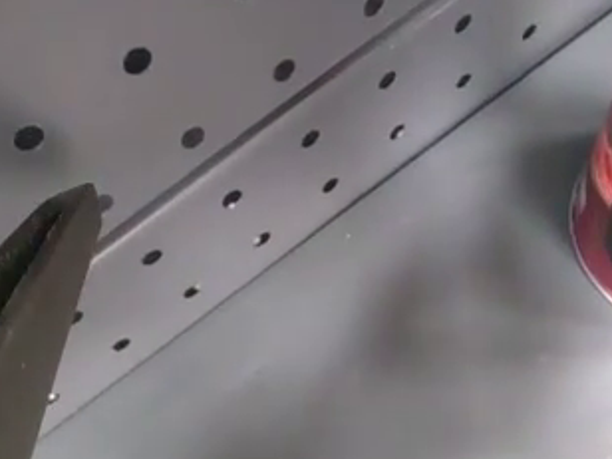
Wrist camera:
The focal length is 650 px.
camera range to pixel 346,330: 185 millimeters.
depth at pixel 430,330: 182 millimeters.
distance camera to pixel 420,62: 168 millimeters.
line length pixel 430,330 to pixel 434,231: 30 millimeters.
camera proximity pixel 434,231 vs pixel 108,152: Pixel 108,152.
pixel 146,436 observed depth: 180 millimeters.
